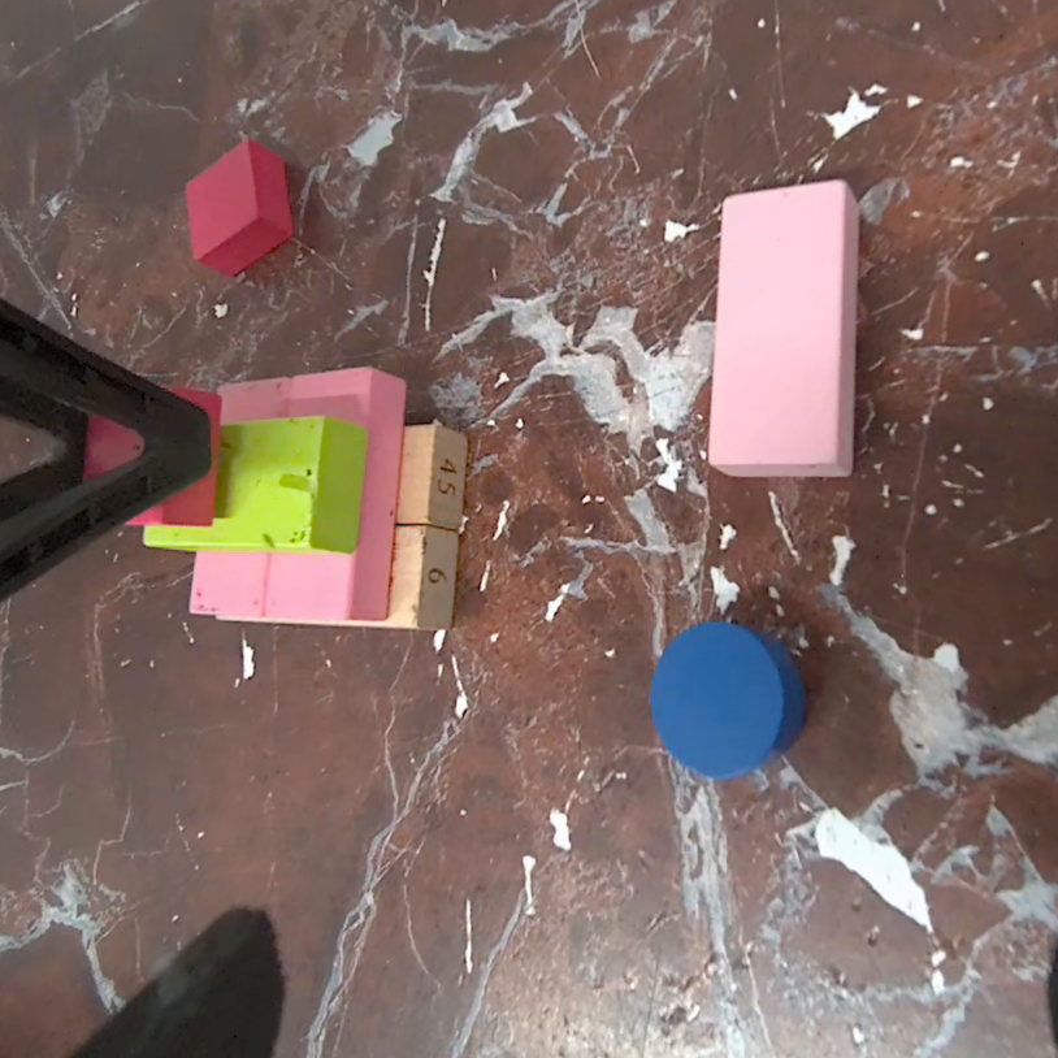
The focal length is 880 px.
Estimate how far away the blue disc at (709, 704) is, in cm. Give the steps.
True size ≈ 3.3 cm
Edge pixels: (655, 727), (794, 669)
Apparent size = √((794 − 655)² + (727 − 669)²) = 151 px
Depth = focal length × true size ÷ apparent size = 880 × 3.3 ÷ 151 = 19.2 cm
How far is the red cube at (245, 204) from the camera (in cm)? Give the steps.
True size ≈ 3.7 cm
Edge pixels: (192, 242), (286, 176)
Apparent size = √((286 − 192)² + (242 − 176)²) = 115 px
Depth = focal length × true size ÷ apparent size = 880 × 3.7 ÷ 115 = 28.3 cm
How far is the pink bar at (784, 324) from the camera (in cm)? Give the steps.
True size ≈ 6.2 cm
Edge pixels: (779, 476), (789, 188)
Apparent size = √((789 − 779)² + (476 − 188)²) = 288 px
Depth = focal length × true size ÷ apparent size = 880 × 6.2 ÷ 288 = 18.9 cm
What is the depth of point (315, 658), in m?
0.256
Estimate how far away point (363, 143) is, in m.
0.287
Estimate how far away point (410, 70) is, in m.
0.284
